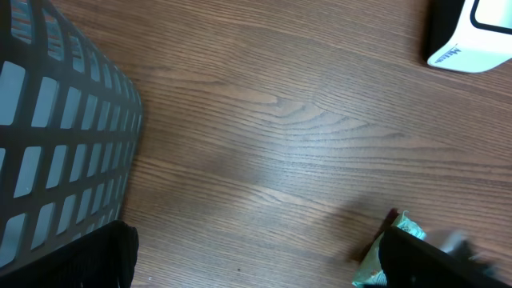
[request] Determine, in the wrist camera frame, whether the TCP must shift up or down to point straight at the white barcode scanner.
A. down
B. up
[reply] B. up
[request] Measured only along the gripper's pointing direction, how far away from the fingertips is the white barcode scanner?
A. 9.0 cm
B. 15.3 cm
C. 25.8 cm
[reply] C. 25.8 cm
[request] How far should you strafe to line up with the white barcode scanner?
A. left by 25.4 cm
B. right by 25.4 cm
[reply] B. right by 25.4 cm
